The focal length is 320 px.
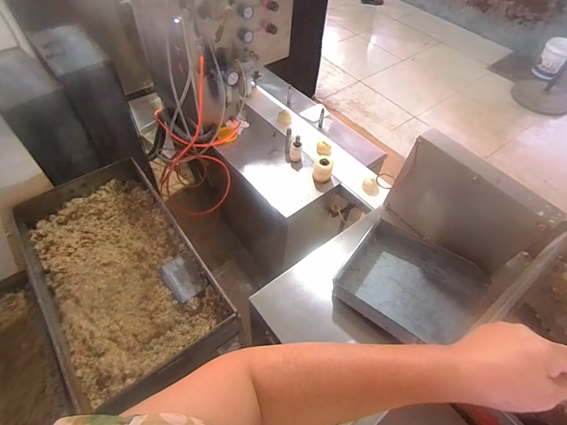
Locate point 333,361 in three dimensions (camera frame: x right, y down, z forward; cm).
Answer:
(4.9, 14.8, 32.0)

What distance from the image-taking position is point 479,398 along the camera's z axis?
0.950ft

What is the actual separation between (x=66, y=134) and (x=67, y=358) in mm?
955

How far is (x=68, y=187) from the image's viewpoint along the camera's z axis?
46.16 inches

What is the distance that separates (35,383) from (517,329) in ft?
4.716

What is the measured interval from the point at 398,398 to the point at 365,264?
16.66 inches

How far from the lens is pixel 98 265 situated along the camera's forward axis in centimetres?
102.1

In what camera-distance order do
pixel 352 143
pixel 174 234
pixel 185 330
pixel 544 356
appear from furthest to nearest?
pixel 352 143, pixel 174 234, pixel 185 330, pixel 544 356

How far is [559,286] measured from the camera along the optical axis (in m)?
0.452

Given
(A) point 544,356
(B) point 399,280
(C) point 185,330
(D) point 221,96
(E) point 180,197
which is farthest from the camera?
(E) point 180,197

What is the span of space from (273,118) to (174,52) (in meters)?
0.487

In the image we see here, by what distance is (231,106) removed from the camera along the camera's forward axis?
1.342 metres

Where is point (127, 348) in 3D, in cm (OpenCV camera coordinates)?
(-43.6, 38.1, 89.5)

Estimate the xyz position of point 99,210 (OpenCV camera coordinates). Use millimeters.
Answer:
(-698, -9, 1210)

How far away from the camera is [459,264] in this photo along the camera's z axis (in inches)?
26.79

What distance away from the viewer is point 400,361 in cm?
31.3

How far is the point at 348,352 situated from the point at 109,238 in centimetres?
106.5

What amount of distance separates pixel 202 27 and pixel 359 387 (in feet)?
3.610

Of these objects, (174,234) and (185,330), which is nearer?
(185,330)

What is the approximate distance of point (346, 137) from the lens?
4.637ft

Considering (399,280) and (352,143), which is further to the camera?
(352,143)

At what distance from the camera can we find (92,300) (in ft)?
3.186

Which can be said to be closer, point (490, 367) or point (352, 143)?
point (490, 367)
